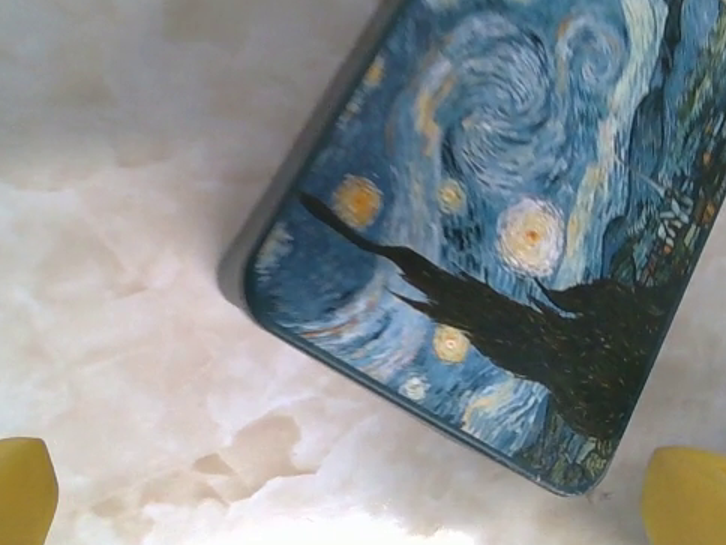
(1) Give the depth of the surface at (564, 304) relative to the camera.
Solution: 17.8 centimetres or so.
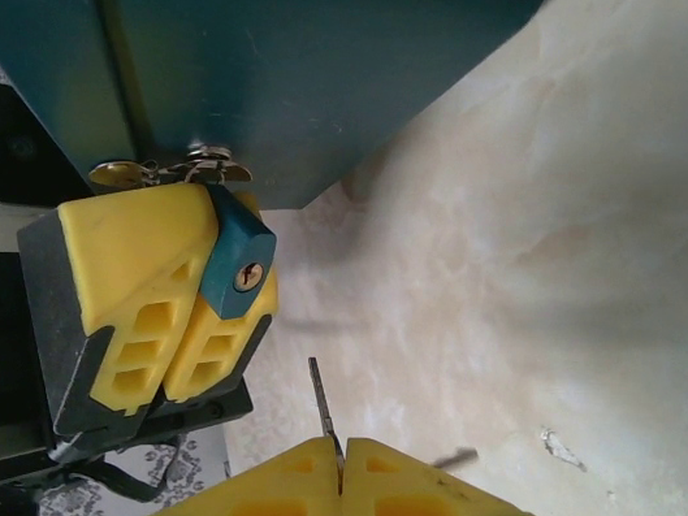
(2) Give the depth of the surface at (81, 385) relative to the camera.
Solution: 12.0 centimetres or so.
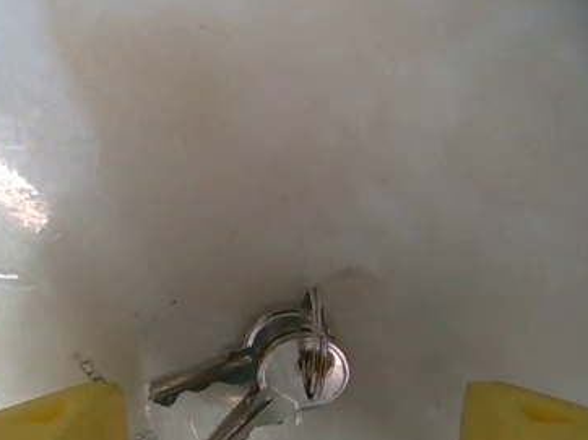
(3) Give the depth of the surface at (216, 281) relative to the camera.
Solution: 9.8 centimetres or so.
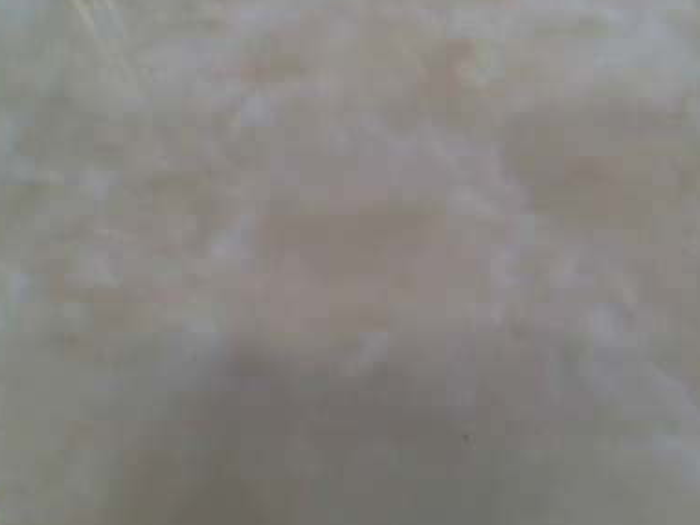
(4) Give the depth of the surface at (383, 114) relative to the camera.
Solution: 25.0 centimetres or so.
